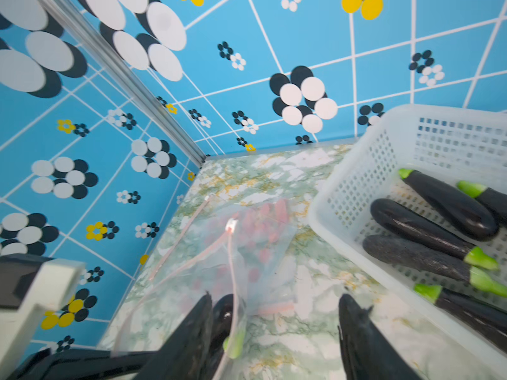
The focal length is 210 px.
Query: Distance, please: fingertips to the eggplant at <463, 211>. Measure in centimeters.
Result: 33.7 cm.
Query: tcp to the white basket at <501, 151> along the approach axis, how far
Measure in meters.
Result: The white basket at <501, 151>: 0.237 m.
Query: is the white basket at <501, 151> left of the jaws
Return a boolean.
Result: False
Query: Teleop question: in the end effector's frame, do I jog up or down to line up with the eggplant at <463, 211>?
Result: It's down in the gripper's frame.
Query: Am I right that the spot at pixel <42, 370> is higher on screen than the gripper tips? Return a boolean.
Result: False.
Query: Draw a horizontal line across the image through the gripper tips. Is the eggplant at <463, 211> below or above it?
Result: The eggplant at <463, 211> appears above the gripper tips in the image.
